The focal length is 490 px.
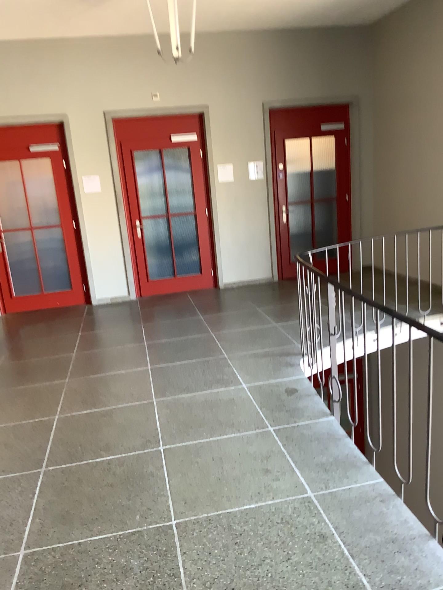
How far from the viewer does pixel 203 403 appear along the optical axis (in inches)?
139

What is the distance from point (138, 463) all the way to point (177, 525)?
2.01 ft

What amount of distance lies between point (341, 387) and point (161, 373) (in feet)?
5.45

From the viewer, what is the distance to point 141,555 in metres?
2.12

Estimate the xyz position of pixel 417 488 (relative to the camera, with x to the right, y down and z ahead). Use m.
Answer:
(0.89, 0.90, 2.21)

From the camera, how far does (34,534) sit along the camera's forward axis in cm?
230

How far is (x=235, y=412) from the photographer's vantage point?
3.36 meters

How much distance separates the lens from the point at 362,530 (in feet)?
7.11

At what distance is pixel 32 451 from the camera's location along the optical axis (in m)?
3.04

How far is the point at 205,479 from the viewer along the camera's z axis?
2619 millimetres

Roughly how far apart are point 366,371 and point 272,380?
51.9 inches

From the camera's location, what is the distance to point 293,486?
2.51 meters

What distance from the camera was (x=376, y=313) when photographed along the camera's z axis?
2.50 metres

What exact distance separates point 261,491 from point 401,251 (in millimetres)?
3168

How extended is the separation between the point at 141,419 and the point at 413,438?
1834mm

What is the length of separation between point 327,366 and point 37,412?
211 centimetres

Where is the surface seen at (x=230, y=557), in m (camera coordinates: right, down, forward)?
(0.04, 1.14, 2.07)

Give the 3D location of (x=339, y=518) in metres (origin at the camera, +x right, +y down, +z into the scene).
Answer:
(0.54, 1.06, 2.25)
